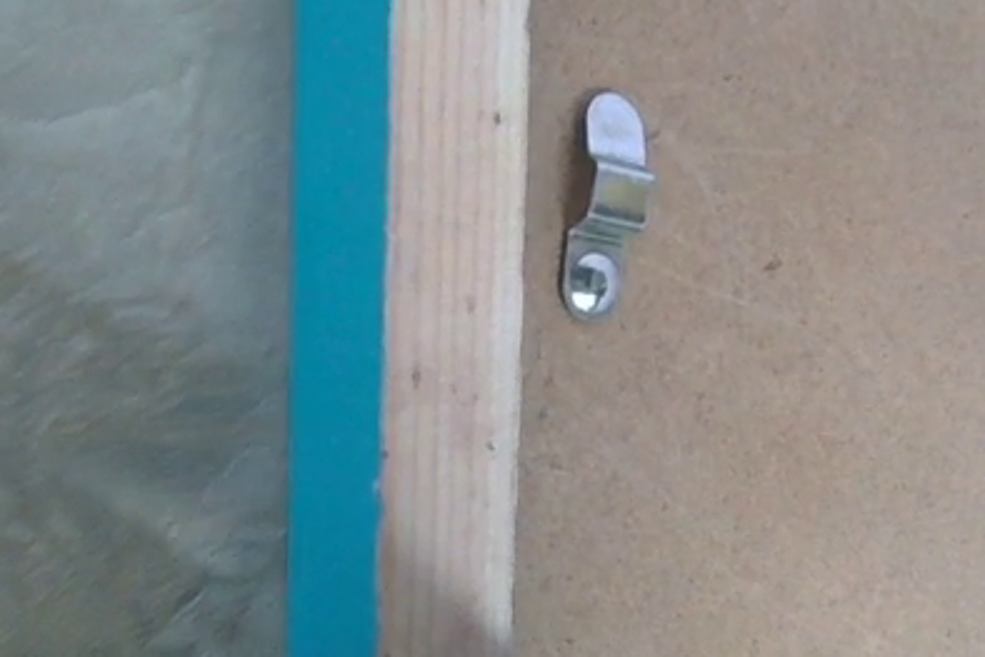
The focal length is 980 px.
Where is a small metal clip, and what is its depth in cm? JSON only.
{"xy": [616, 136], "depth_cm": 10.9}
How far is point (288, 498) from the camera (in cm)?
9.9
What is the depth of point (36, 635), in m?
0.089
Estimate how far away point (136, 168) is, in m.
0.090
